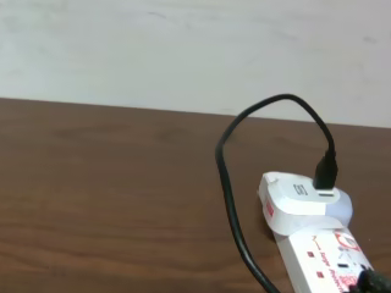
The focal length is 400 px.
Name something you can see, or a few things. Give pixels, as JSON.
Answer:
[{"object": "black cable", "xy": [233, 214]}]

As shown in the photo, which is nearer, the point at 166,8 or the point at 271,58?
the point at 166,8

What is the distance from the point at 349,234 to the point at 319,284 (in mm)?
70

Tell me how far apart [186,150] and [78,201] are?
16.5cm

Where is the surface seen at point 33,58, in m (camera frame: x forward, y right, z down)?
(0.560, -0.236, -0.128)

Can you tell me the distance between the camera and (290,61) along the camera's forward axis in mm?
599

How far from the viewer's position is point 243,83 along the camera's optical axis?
1.993 feet

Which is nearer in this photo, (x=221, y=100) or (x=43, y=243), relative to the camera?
(x=43, y=243)

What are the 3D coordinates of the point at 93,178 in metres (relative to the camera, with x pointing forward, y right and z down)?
(0.421, -0.111, 0.035)

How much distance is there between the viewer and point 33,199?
37.4cm

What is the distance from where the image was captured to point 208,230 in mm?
370

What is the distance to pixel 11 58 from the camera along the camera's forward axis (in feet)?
1.824

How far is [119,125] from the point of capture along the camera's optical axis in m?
0.541

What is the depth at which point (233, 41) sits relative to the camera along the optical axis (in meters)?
0.577

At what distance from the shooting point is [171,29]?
562mm

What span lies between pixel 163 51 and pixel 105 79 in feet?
0.310

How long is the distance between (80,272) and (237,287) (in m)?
0.125

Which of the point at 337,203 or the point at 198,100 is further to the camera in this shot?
the point at 198,100
